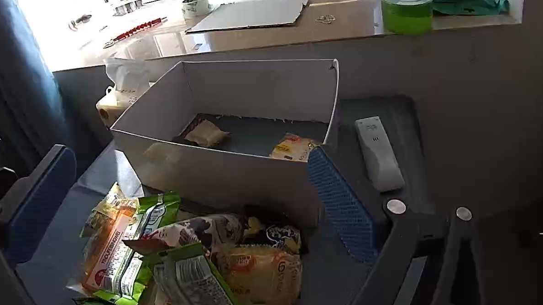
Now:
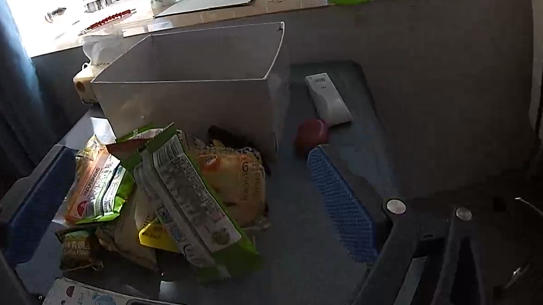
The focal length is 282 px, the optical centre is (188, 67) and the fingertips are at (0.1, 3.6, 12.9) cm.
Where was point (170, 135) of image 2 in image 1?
[196, 254]
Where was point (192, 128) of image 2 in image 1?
[225, 203]
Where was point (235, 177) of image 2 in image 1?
[269, 276]
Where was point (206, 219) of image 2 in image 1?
out of view
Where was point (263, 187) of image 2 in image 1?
[299, 281]
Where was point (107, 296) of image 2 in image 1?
out of view
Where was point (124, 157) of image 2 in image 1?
[144, 252]
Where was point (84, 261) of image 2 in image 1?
out of view
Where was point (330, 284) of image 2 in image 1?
out of view
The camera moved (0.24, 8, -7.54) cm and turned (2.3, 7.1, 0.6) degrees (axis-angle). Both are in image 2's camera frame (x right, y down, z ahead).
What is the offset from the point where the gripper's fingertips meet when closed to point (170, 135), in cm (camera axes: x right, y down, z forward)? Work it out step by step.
In image 1: (196, 254)
Lens distortion: too large to triangulate
Depth ≈ 23.9 cm
Right of the camera ≈ -1.6 cm
Down from the camera ≈ 5.9 cm
Offset = (right, down, depth) - fingertips = (-1.6, 5.9, 23.9) - (0.1, 3.6, 12.9) = (-1.7, 2.3, 11.0) cm
Between the fingers? no
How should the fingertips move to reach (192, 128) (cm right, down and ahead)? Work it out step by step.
In image 1: (225, 203)
Lens distortion: too large to triangulate
Depth ≈ 38.6 cm
Right of the camera ≈ 0.6 cm
Down from the camera ≈ 8.5 cm
Offset = (right, down, depth) - fingertips = (0.6, 8.5, 38.6) - (0.1, 3.6, 12.9) = (0.5, 4.9, 25.7) cm
Between the fingers? no
